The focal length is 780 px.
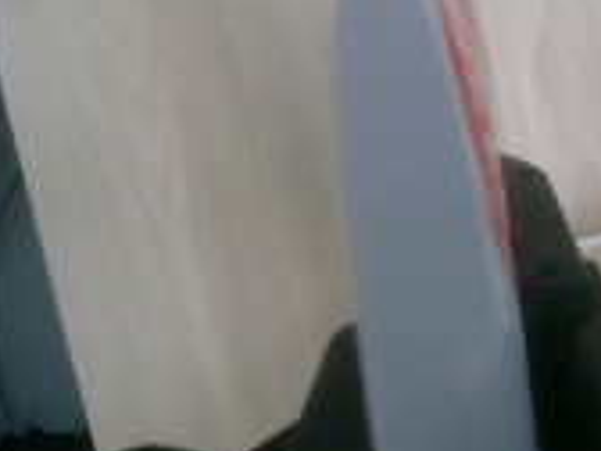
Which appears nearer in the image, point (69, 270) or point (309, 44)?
point (309, 44)

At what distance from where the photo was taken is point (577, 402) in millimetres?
68

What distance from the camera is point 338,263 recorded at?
1.206 feet

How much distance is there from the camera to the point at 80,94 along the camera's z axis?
1.233 ft

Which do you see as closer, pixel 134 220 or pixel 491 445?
pixel 491 445

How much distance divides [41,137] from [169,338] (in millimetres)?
112

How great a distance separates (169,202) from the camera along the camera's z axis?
0.375 meters

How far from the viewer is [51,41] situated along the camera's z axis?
0.375 m

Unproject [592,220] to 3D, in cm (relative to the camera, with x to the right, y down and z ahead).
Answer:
(13.6, -0.2, 35.0)

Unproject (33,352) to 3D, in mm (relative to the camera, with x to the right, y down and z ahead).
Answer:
(-146, 70, 463)

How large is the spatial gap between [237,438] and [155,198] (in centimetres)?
11.9

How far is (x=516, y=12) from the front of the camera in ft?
1.132

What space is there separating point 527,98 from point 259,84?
125mm

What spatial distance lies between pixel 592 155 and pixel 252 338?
18.0cm

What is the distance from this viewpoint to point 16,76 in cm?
37.9

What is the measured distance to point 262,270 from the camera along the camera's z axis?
37.2 cm

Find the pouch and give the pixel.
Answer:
(431, 177)
